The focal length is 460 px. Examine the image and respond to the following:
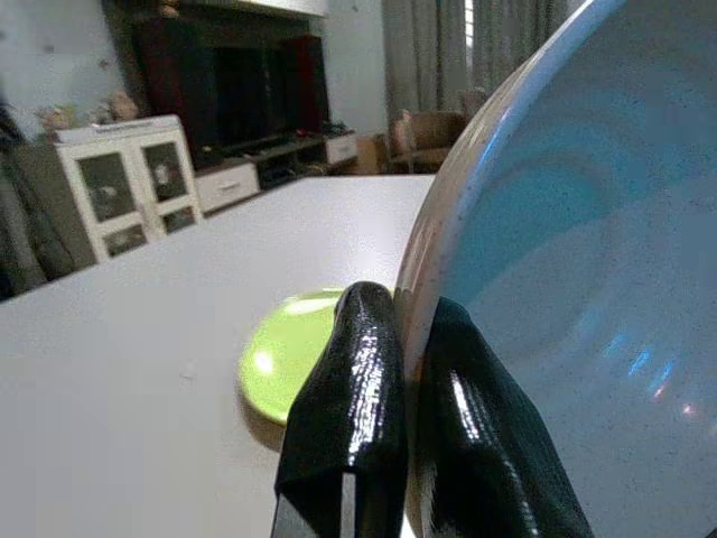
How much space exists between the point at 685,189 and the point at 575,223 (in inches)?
1.39

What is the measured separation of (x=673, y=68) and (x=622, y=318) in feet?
0.248

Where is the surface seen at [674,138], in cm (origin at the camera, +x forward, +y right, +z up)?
(12.7, 8.8, 3.6)

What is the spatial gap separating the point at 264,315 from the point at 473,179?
16.92 inches

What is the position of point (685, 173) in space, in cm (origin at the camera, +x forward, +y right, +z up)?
(13.3, 9.6, 2.7)

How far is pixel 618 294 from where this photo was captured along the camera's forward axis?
14.7 cm

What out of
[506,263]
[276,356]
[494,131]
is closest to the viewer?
[494,131]

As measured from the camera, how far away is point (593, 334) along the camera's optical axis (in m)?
0.148

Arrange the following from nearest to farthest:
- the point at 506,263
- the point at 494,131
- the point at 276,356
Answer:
the point at 494,131
the point at 506,263
the point at 276,356

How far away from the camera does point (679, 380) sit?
0.486 feet

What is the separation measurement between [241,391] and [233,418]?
31 mm

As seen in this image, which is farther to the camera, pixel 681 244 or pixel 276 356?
pixel 276 356

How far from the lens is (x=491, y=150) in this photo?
0.064 m

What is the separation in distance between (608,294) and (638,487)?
0.061 m

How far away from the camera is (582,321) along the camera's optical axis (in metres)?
0.146

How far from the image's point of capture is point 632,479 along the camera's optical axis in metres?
0.143

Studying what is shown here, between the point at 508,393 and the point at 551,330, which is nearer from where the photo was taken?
the point at 508,393

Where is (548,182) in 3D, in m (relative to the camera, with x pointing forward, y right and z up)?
(0.124, 0.051, 0.023)

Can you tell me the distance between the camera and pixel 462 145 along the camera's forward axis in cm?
7.5

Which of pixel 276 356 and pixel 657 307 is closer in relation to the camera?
pixel 657 307

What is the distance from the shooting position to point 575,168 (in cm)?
12.6

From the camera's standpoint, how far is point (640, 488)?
0.466 ft

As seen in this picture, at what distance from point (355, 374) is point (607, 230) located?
11.1 centimetres
